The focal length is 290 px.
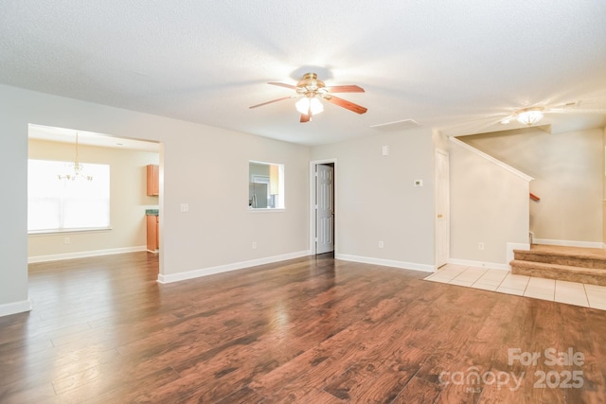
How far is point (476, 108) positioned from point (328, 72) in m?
2.36

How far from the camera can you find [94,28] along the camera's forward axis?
2.09m

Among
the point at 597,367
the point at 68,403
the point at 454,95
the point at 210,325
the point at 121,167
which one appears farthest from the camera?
the point at 121,167

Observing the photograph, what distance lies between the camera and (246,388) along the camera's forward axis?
188 cm

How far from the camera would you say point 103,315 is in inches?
123

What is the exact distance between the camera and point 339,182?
625cm

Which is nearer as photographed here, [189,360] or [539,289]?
[189,360]

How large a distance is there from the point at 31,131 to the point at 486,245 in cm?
833

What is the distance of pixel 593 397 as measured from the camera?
5.84 feet

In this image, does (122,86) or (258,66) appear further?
(122,86)

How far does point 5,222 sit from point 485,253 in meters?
6.91

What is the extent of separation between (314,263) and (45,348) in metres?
4.08

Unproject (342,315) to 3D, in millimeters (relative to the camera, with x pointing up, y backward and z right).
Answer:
(-1201, -3100, 415)

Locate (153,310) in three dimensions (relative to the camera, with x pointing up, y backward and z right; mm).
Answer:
(-1207, -3252, -1654)

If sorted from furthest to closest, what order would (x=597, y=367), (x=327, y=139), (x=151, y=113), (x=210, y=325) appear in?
(x=327, y=139) > (x=151, y=113) > (x=210, y=325) > (x=597, y=367)

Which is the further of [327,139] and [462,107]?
[327,139]

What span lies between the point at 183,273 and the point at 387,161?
4.06 meters

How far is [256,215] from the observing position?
18.5ft

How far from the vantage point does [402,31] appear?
213 cm

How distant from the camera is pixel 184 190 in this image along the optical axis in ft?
15.1

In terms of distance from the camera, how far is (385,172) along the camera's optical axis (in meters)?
5.57

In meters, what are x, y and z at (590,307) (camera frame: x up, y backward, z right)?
(-1.18, -3.29, 3.22)

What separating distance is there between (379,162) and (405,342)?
3.78 m
